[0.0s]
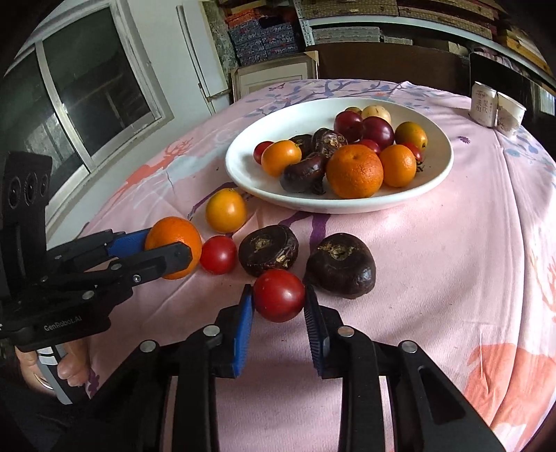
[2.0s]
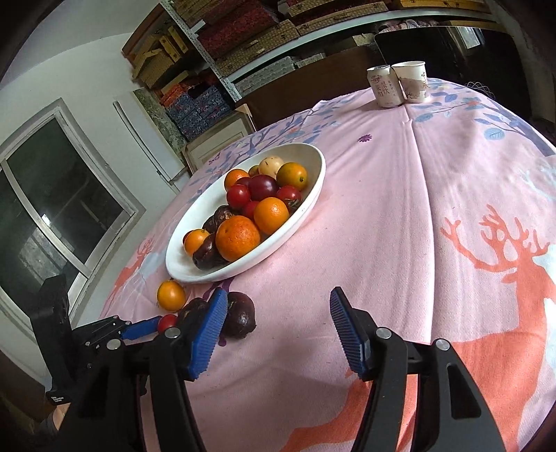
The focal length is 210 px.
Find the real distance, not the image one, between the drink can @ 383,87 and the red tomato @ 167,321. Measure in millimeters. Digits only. 523
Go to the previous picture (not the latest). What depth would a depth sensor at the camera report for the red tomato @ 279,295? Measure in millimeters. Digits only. 105
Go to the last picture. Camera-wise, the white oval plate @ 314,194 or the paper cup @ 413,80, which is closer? white oval plate
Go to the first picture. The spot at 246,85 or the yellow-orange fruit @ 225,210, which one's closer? yellow-orange fruit @ 225,210
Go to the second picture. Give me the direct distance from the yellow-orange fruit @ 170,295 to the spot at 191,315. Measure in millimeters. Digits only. 162
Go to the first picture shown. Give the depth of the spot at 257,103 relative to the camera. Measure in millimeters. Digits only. 474
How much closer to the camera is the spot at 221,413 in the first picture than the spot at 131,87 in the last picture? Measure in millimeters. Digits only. 979
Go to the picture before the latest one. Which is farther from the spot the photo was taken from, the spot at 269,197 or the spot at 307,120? spot at 307,120
